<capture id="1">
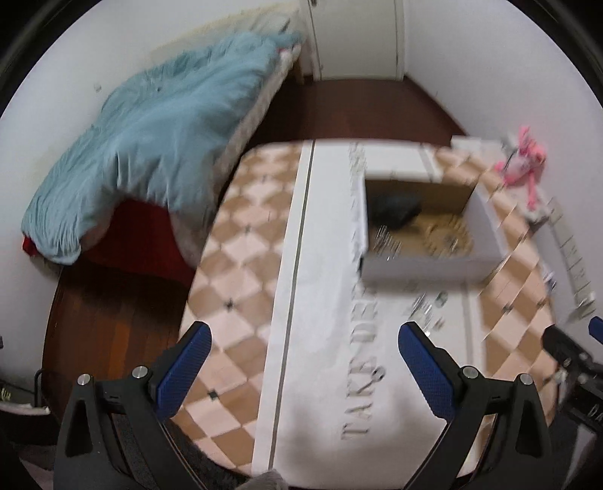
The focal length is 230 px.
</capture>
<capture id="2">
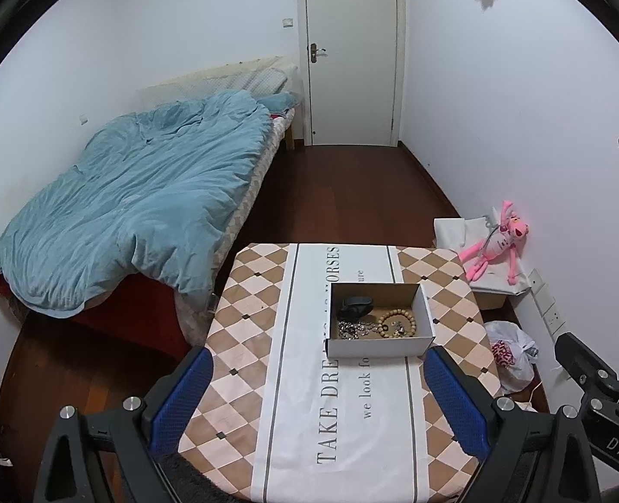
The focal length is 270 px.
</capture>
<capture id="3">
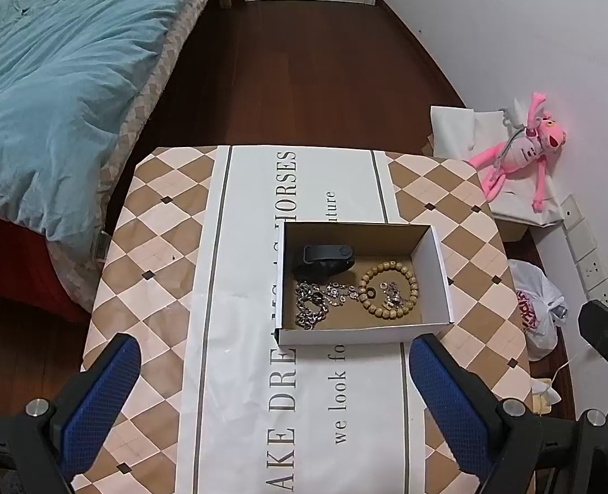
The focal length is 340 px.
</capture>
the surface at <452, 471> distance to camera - 30 cm.
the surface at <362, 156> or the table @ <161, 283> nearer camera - The table @ <161, 283>.
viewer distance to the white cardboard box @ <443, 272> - 34 cm.
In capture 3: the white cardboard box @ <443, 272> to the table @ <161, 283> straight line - 33 cm.
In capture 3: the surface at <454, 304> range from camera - 40 cm.
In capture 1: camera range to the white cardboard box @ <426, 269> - 23 cm.
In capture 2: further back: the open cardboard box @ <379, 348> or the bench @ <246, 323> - The bench.
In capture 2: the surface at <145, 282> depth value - 55 cm.
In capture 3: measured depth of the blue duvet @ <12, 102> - 33 cm.
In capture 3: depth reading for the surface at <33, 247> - 41 cm.
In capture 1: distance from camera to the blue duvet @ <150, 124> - 33 cm.
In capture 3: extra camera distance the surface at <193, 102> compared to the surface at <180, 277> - 85 cm.
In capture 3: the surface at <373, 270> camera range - 41 cm.
